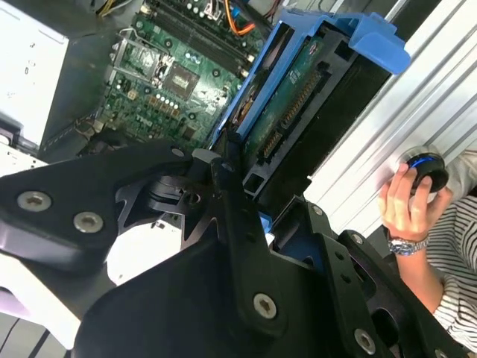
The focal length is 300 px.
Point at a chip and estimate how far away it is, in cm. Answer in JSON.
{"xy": [181, 81], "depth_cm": 42.5}
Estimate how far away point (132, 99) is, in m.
0.434
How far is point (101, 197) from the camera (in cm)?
7.5
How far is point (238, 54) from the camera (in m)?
0.391
